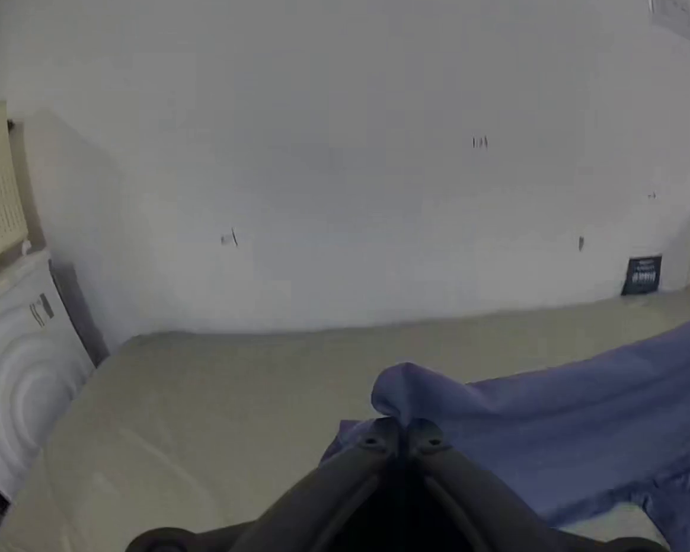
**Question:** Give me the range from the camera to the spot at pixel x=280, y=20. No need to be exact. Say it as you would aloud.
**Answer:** sixty-one centimetres

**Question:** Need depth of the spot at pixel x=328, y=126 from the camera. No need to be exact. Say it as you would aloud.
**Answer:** seventy-two centimetres

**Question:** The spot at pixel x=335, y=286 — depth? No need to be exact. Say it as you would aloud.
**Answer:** eighty-eight centimetres

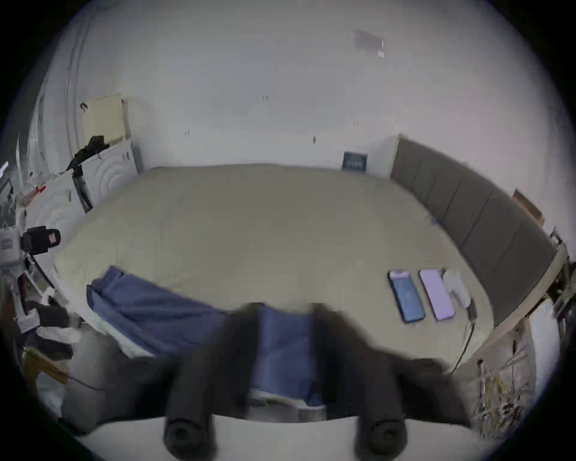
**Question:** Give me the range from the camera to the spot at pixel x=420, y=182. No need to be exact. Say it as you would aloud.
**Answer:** sixty-nine centimetres

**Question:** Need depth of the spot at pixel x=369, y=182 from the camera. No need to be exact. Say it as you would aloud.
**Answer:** ninety-one centimetres

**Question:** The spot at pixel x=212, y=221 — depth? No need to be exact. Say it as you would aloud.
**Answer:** fifty-five centimetres

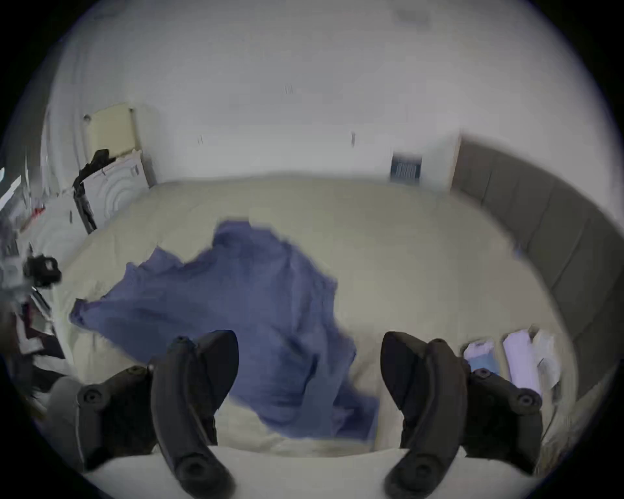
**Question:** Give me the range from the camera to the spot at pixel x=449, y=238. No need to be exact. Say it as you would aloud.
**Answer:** forty-seven centimetres

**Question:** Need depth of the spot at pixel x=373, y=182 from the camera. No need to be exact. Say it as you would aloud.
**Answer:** ninety-eight centimetres

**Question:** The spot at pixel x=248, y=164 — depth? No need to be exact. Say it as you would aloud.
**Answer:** one hundred two centimetres

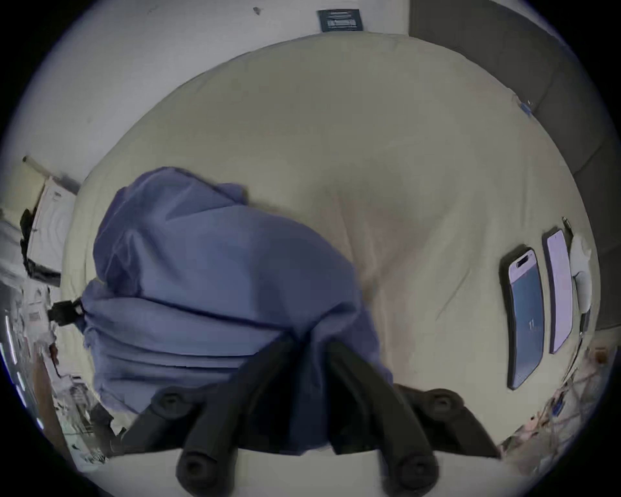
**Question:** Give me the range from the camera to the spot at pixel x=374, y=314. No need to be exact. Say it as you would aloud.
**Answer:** thirteen centimetres

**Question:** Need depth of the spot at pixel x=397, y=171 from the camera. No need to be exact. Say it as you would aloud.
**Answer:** fifteen centimetres

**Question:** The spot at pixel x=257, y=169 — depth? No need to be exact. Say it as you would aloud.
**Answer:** seventeen centimetres

